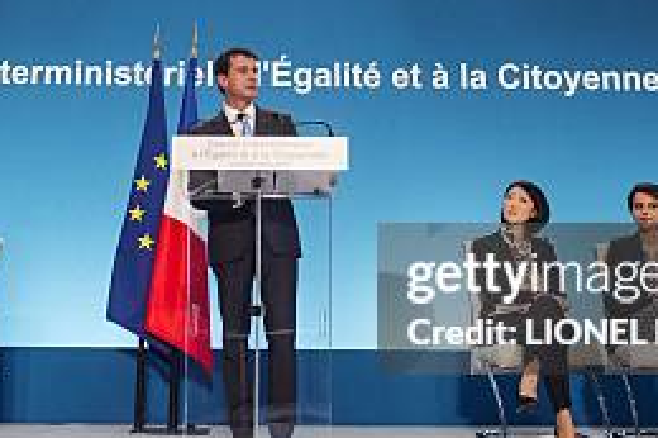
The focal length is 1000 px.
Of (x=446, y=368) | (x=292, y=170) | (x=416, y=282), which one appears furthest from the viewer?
(x=446, y=368)

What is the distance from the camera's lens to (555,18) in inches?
249

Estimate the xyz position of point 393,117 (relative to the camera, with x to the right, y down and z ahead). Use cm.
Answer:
(39, -62, 613)

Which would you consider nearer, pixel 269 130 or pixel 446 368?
pixel 269 130

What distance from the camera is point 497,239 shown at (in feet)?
14.8

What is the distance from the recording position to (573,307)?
484cm

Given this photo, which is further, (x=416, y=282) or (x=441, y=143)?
(x=441, y=143)

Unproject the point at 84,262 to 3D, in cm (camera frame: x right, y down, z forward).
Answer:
(-144, 25, 582)

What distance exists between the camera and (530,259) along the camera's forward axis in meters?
4.53

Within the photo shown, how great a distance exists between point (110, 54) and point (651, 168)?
3.37 m

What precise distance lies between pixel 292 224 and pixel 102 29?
2799mm

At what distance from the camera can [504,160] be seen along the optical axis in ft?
20.3

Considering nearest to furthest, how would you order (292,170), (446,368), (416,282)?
(292,170) → (416,282) → (446,368)

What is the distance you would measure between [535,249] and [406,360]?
128cm

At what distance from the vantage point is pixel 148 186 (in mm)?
5114

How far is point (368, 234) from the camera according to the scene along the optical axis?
19.8 feet

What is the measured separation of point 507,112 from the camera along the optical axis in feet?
20.4

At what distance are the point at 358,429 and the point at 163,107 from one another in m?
2.01

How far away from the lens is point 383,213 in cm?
607

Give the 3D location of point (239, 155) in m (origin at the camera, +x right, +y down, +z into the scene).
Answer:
(-0.29, -0.20, 3.19)

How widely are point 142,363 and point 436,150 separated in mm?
2195

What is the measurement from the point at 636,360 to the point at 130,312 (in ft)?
7.96

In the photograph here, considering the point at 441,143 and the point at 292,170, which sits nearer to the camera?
the point at 292,170
